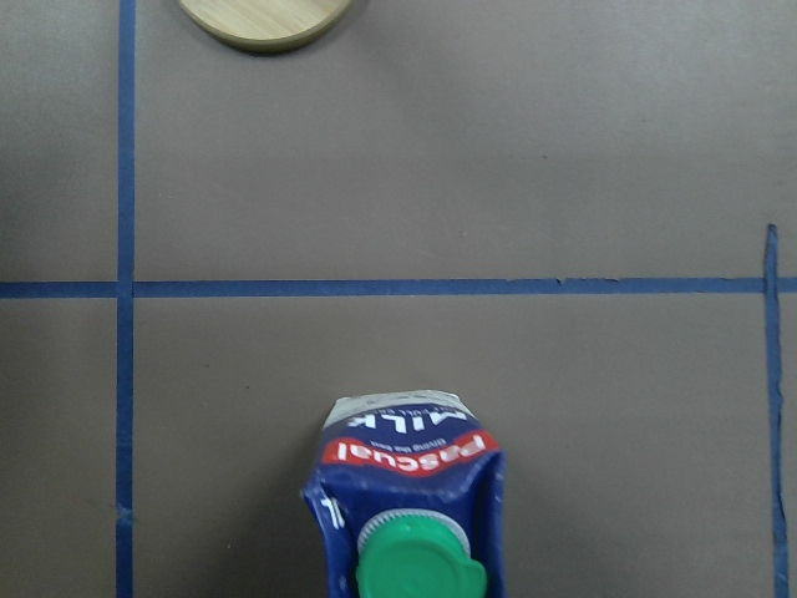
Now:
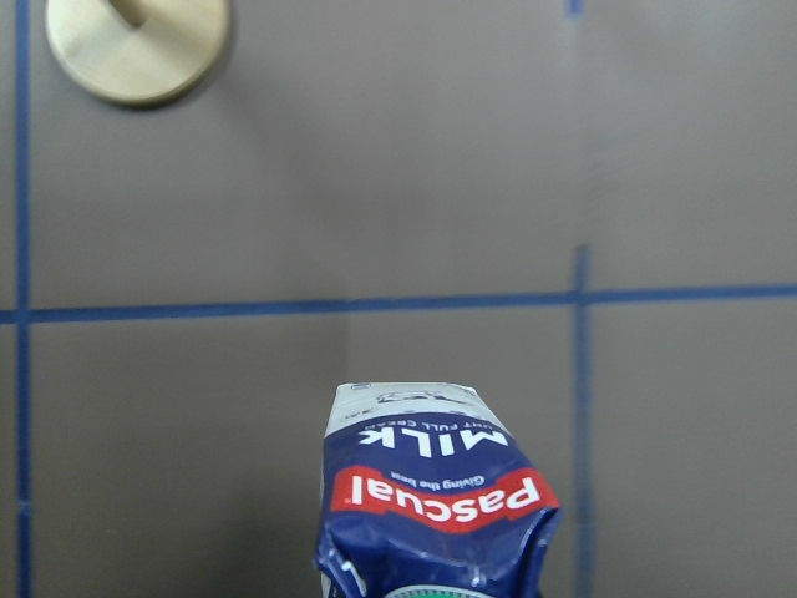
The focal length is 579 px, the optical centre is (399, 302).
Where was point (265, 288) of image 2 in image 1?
[406, 263]
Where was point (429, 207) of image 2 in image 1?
[593, 174]
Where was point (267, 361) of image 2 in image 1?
[406, 348]
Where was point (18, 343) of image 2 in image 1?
[118, 321]
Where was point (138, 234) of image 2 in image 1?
[260, 198]
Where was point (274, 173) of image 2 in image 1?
[417, 131]
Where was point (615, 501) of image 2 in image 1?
out of view
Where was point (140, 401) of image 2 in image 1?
[259, 392]
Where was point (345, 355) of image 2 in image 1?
[496, 343]
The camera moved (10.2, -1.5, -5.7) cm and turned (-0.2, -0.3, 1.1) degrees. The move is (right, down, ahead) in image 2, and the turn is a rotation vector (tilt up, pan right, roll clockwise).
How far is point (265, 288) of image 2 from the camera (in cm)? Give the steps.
Match in image 1: (406, 263)
Lens distortion: small
Without the rotation = (406, 263) rotated by (0.2, 0.3, -1.1) degrees = (408, 261)
Parallax in x = 408 - 265 = 143 px
Pixels from centre = 408 - 399 = 9 px
Depth = (focal length * move right - pixels from centre * move ahead) / parallax = (579 * 10.2 - 9 * (-5.7)) / 143 = (5905.8 - (-51.3)) / 143 = 5957.1 / 143 = 41.7 cm
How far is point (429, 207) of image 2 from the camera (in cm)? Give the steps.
Match in image 1: (593, 174)
Lens distortion: small
Without the rotation = (593, 174) rotated by (0.2, 0.3, -1.1) degrees = (594, 168)
Parallax in x = 594 - 429 = 165 px
Pixels from centre = 594 - 399 = 195 px
Depth = (focal length * move right - pixels from centre * move ahead) / parallax = (579 * 10.2 - 195 * (-5.7)) / 165 = (5905.8 - (-1111.5)) / 165 = 7017.3 / 165 = 42.5 cm
